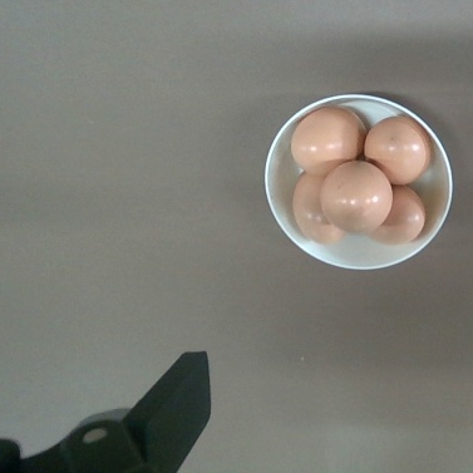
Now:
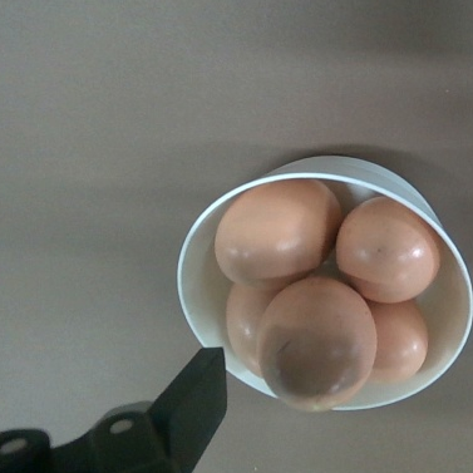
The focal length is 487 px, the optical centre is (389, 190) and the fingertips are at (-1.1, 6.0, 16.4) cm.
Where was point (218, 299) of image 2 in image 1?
[288, 196]
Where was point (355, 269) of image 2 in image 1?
[377, 155]
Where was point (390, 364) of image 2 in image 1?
[400, 222]
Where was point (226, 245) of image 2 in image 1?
[297, 144]
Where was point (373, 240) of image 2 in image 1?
[388, 134]
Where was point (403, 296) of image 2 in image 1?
[407, 178]
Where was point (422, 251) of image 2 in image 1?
[419, 147]
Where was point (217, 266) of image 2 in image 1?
[291, 160]
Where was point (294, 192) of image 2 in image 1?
[338, 114]
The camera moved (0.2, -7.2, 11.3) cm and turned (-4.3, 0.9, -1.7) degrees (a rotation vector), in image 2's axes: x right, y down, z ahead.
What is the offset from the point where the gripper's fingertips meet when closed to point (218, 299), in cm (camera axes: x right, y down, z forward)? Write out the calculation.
Same point in image 1: (288, 196)
Lens distortion: small
With the camera's turn undone = (288, 196) rotated by (4.3, -0.9, 1.7) degrees = (280, 156)
Shift in y = 156 - 299 = -143 px
Pixels from centre = 156 - 190 = -34 px
Depth = (focal length * move down - pixels from centre * move ahead) / shift = (487 * (-7.2) - (-34) * 11.3) / (-143) = (-3506.4 - (-384.2)) / (-143) = -3122.2 / (-143) = 21.8 cm
Right of the camera = (x - centre x) * depth / focal length = (218 - 389) * 21.8 / 487 = -7.7 cm
Down from the camera = (y - centre y) * depth / focal length = (299 - 190) * 21.8 / 487 = 4.9 cm
Offset = (right, down, depth) - fingertips = (-7.7, 4.9, 21.8) - (-1.1, 6.0, 16.4) = (-6.6, -1.1, 5.4) cm
Would closing now pinch that exact spot? no
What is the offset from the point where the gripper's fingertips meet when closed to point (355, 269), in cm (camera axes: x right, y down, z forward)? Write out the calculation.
Same point in image 1: (377, 155)
Lens distortion: small
With the camera's turn undone = (377, 155) rotated by (4.3, -0.9, 1.7) degrees = (371, 118)
Shift in y = 118 - 269 = -151 px
Pixels from centre = 118 - 190 = -72 px
Depth = (focal length * move down - pixels from centre * move ahead) / shift = (487 * (-7.2) - (-72) * 11.3) / (-151) = (-3506.4 - (-813.6)) / (-151) = -2692.8 / (-151) = 17.8 cm
Right of the camera = (x - centre x) * depth / focal length = (355 - 389) * 17.8 / 487 = -1.2 cm
Down from the camera = (y - centre y) * depth / focal length = (269 - 190) * 17.8 / 487 = 2.9 cm
Offset = (right, down, depth) - fingertips = (-1.2, 2.9, 17.8) - (-1.1, 6.0, 16.4) = (-0.1, -3.1, 1.4) cm
Would closing now pinch that exact spot? no
